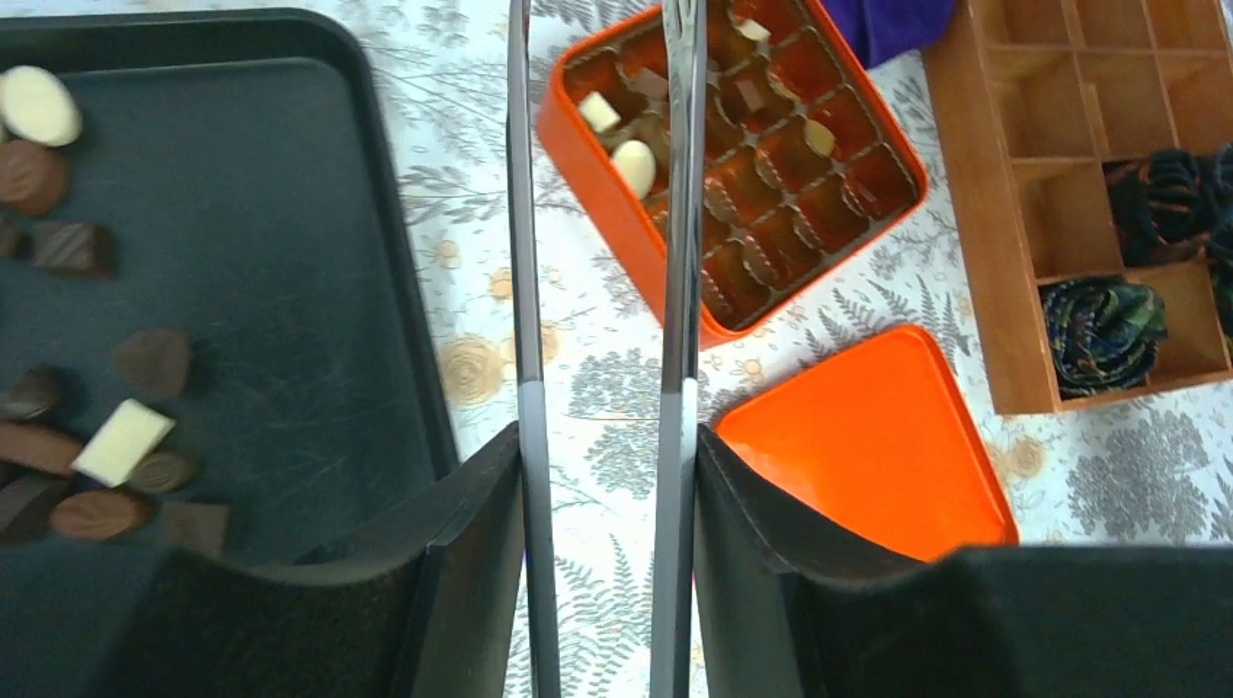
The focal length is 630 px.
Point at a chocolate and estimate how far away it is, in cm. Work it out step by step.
Location: (151, 356)
Endpoints: (151, 330), (151, 399)
Apparent span = 399 - 330 = 69 px
Actual span ≈ 3.3 cm
Depth = focal length · actual span / apparent span = 630 · 3.3 / 69 = 30.1 cm
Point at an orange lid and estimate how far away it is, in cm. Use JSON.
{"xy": [858, 435], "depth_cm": 41.6}
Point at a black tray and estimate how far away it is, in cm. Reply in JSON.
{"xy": [229, 156], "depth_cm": 33.5}
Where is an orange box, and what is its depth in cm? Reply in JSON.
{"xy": [803, 199], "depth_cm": 37.9}
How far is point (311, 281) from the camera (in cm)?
33.8
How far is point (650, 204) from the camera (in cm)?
37.8
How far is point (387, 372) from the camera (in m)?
0.343
